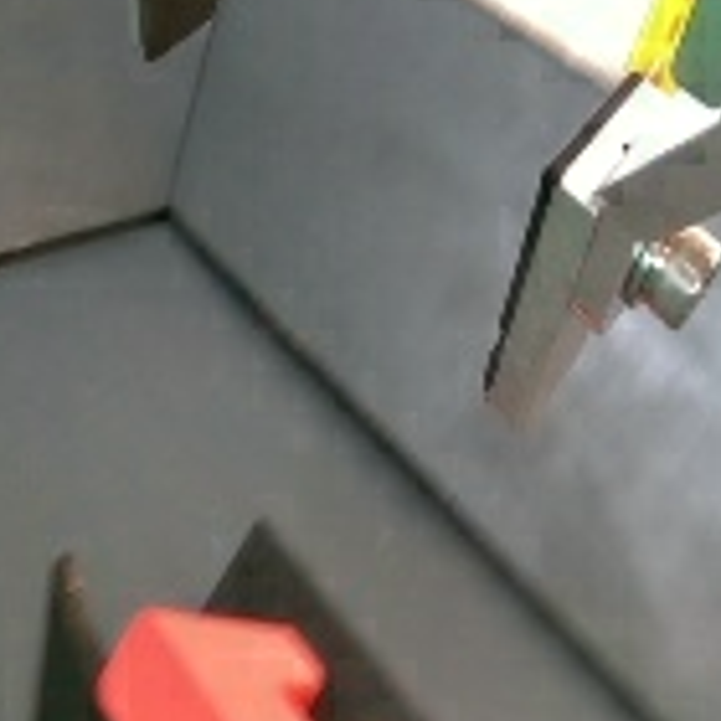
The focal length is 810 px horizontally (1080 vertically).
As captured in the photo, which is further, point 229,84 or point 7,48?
point 229,84

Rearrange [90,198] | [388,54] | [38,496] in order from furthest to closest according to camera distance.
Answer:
[388,54] → [90,198] → [38,496]

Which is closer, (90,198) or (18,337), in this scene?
(18,337)

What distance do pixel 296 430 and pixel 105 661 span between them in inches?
8.22

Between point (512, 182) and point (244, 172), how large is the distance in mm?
164

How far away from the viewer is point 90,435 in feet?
1.226

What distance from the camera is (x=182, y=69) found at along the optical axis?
525 mm

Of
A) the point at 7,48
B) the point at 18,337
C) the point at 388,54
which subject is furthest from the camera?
the point at 388,54

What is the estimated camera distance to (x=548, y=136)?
470mm

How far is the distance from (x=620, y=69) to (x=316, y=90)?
0.197 m

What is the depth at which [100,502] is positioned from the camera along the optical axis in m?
0.350

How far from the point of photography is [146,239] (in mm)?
495

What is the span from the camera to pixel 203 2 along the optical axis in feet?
0.531

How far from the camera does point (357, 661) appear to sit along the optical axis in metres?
0.301

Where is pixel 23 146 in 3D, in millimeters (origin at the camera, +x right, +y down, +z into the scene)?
(-190, -90, 435)

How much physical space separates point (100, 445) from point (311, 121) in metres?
0.218

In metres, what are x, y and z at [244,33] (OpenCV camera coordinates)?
(-0.079, -0.167, 0.539)

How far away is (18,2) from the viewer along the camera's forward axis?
436 mm

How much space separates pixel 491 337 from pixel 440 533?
0.084 meters

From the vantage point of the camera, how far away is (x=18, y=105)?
1.423 feet

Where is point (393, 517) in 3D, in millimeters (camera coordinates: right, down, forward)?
(16, 59, 413)

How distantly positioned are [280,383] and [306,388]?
1.5 cm

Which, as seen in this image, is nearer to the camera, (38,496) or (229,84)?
(38,496)
